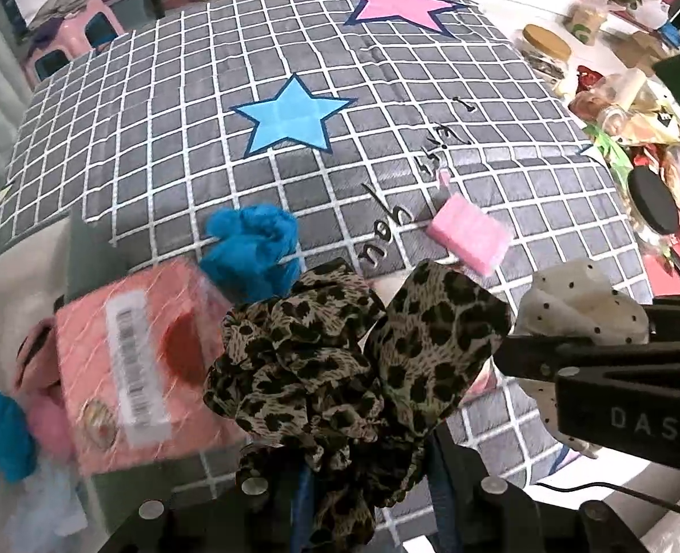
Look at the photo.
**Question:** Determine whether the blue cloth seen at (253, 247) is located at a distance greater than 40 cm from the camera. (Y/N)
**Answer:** N.

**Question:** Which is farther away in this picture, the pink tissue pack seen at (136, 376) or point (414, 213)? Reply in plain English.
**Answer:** Point (414, 213) is the more distant one.

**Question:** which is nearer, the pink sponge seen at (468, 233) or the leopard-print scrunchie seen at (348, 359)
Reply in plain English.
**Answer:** Should be the leopard-print scrunchie.

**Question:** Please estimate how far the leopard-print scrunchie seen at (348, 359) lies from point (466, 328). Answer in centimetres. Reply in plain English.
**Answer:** Around 3 cm.

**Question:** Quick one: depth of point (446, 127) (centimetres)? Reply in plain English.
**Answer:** Roughly 35 cm from the viewpoint.

